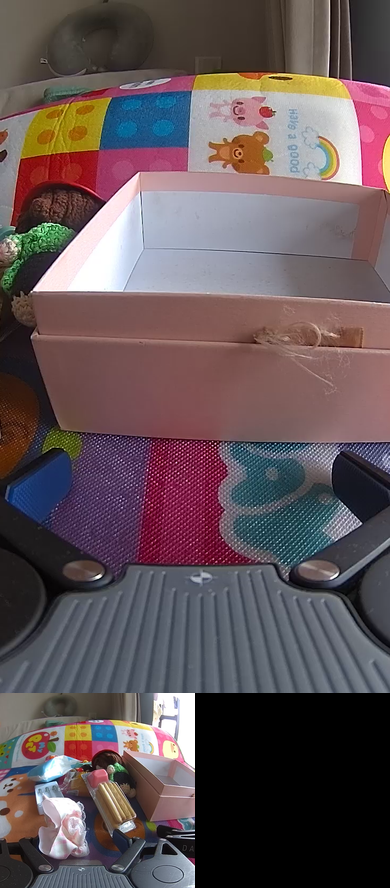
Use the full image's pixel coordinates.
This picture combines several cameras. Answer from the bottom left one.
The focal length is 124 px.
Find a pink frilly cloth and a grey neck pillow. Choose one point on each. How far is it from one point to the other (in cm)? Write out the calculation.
Pink frilly cloth: pixel (64, 833), depth ≈ 10.3 cm
Grey neck pillow: pixel (60, 706), depth ≈ 89.3 cm
Offset in the image plane ≈ 95.6 cm
Depth offset = 89.3 - 10.3 = 79.0 cm
Straight-line distance = sqrt(offset in the image plane^2 + depth offset^2) = sqrt(95.6^2 + 79.0^2) = 124.0 cm
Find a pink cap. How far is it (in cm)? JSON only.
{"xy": [97, 777], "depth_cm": 19.3}
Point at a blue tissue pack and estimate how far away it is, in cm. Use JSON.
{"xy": [51, 769], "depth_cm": 23.9}
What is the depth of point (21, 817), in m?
0.184
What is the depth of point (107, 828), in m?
0.172
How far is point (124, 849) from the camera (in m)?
0.103
